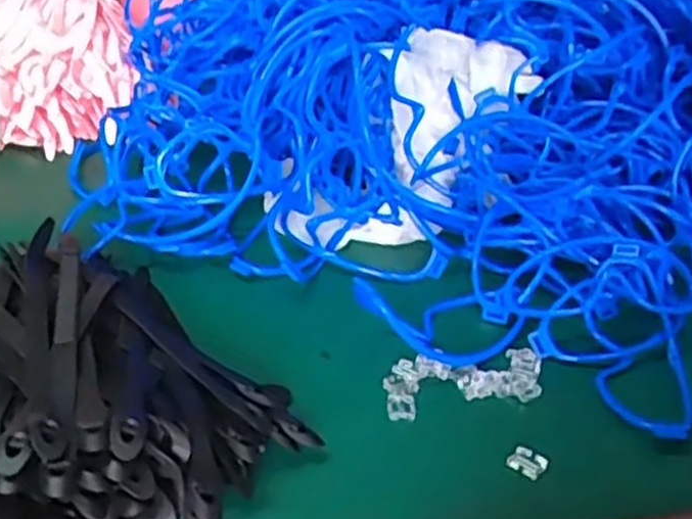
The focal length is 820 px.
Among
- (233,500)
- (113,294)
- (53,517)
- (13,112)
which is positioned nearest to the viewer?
(53,517)

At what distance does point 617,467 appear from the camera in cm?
48.9

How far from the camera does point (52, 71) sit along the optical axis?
0.803 meters

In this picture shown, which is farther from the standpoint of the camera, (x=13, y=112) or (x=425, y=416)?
(x=13, y=112)

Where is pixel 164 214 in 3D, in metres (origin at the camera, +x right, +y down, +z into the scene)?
(-0.155, -0.039, 0.686)

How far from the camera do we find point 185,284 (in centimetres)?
62.2

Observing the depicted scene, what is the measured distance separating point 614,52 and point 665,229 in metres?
0.155

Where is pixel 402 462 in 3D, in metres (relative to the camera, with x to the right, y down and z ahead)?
(0.032, 0.118, 0.477)

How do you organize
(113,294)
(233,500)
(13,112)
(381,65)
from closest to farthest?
(233,500) < (113,294) < (381,65) < (13,112)

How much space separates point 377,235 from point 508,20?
0.734 feet

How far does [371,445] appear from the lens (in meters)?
0.492

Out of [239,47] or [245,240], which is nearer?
[245,240]

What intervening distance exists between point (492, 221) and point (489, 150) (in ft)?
0.196

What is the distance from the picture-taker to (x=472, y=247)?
2.170 feet

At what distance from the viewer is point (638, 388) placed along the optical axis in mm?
548

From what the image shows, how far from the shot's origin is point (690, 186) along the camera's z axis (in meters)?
0.677

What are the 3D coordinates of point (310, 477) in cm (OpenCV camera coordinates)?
(-2.1, 12.4, 46.3)

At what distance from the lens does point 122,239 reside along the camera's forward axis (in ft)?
2.068

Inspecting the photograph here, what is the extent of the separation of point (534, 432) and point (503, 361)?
0.217ft

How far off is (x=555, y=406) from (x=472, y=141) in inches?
9.92

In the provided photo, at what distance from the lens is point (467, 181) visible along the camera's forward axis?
670 millimetres

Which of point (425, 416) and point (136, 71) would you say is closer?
point (425, 416)

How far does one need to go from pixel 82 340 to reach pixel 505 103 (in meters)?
0.398
